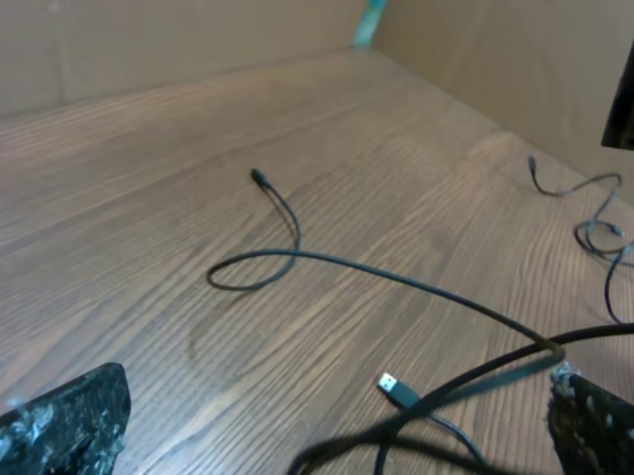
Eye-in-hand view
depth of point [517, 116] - 90.5 cm
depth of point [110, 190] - 43.9 cm
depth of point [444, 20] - 91.0 cm
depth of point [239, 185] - 50.5 cm
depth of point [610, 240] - 70.3 cm
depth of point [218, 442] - 30.0 cm
